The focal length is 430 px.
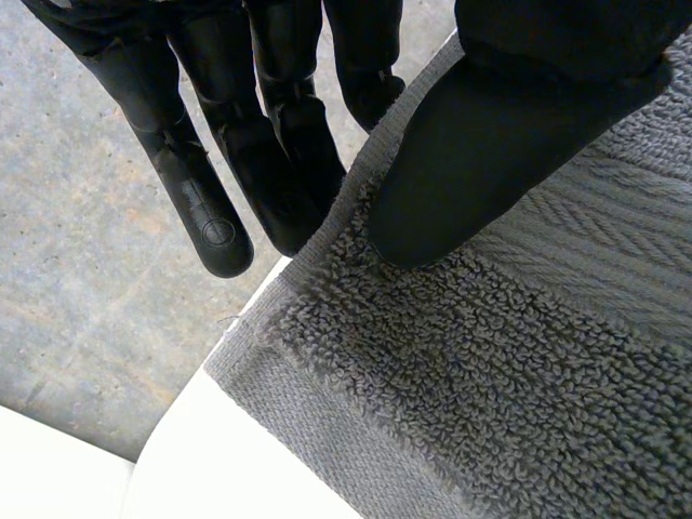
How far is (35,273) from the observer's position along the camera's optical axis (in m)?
0.46

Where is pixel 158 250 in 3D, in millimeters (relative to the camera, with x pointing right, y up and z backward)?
(-220, 15, -494)

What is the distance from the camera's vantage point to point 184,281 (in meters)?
0.51

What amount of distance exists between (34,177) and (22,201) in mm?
28

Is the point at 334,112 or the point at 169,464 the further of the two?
the point at 334,112

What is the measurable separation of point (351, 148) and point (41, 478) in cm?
48.5

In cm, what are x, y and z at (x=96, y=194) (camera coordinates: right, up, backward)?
(-27.5, 7.6, -46.3)

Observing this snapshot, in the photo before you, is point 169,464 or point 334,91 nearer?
point 169,464

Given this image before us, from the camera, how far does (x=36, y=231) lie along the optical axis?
45.1cm

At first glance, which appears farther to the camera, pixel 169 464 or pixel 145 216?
pixel 145 216

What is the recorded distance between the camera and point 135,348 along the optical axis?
507 millimetres

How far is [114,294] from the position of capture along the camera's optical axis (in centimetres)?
48.8

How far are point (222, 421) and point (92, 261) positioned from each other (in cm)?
25.6

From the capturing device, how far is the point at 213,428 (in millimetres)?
360

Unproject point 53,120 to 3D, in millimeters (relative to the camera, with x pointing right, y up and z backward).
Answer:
(-305, 148, -436)

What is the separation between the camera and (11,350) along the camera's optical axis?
1.525 ft

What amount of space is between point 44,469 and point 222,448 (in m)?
0.24

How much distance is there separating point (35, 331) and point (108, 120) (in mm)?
248

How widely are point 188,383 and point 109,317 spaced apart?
12.4 centimetres

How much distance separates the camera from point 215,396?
0.41 metres

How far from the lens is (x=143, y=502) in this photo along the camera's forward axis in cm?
39.6
